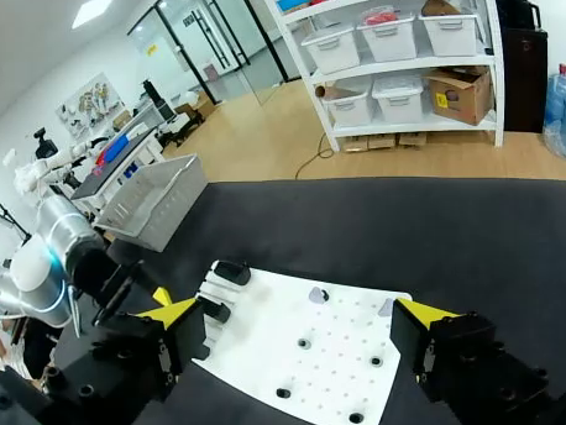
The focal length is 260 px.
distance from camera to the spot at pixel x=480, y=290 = 0.204 metres.
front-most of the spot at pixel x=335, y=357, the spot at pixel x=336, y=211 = The spot at pixel x=335, y=357.
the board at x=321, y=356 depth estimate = 0.239 metres.
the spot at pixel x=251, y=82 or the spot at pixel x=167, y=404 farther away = The spot at pixel x=251, y=82.
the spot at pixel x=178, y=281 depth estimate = 0.434 metres.
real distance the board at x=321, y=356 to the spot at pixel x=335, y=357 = 0.015 metres.
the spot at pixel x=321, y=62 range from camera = 1.299 metres.
